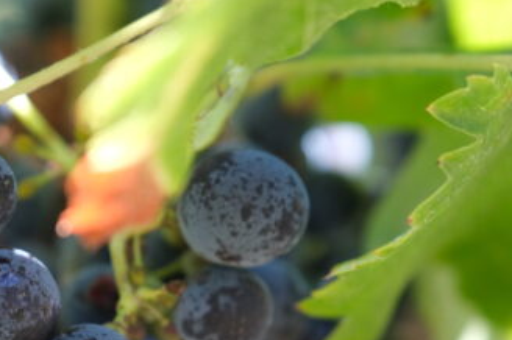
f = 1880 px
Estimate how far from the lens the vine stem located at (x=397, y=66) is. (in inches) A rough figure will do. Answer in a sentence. Along the camera's viewing axis, the vine stem located at (x=397, y=66) is 9 in out.
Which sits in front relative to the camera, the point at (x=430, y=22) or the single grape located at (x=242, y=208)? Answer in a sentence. In the comparison between the point at (x=430, y=22) and the single grape located at (x=242, y=208), the closer to the camera is the single grape located at (x=242, y=208).
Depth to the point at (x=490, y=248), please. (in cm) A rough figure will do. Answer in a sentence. From the lens, the point at (x=490, y=248) is about 25 cm away.
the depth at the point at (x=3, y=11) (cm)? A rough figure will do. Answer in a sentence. The point at (x=3, y=11) lies at roughly 31 cm from the camera.
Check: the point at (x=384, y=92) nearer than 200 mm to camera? no
